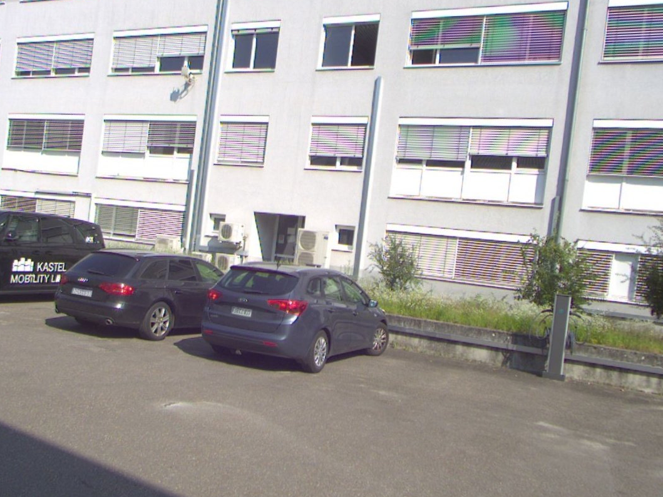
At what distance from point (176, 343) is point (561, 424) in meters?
5.81

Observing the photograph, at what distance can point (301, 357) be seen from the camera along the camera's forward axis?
8.57 m

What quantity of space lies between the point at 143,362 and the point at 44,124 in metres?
19.6

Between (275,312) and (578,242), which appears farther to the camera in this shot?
(578,242)

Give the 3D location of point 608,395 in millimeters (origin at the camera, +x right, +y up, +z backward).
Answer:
(4478, -2302, -10320)

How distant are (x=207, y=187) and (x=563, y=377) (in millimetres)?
13687

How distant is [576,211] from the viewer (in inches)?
663

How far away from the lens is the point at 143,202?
2219cm

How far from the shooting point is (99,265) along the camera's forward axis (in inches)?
389

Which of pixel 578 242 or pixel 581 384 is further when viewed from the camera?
pixel 578 242

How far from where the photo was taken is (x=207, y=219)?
69.2ft

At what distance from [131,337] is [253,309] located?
111 inches

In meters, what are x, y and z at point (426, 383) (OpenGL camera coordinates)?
(1.39, -1.93, -9.21)

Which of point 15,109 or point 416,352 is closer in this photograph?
point 416,352

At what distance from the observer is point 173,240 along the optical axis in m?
21.0

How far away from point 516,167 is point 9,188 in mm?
19757

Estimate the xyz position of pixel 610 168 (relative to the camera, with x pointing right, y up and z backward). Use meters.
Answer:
(7.21, 1.99, -16.71)

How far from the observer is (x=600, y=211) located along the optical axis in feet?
54.7

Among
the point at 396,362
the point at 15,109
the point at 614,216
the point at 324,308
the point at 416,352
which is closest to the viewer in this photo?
the point at 324,308

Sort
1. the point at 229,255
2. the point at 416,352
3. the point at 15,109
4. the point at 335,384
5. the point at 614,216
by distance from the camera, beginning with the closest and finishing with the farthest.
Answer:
the point at 335,384
the point at 416,352
the point at 614,216
the point at 229,255
the point at 15,109

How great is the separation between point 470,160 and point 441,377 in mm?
9512

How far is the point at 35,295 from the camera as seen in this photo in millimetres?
14071

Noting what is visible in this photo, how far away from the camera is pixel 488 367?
1164 cm
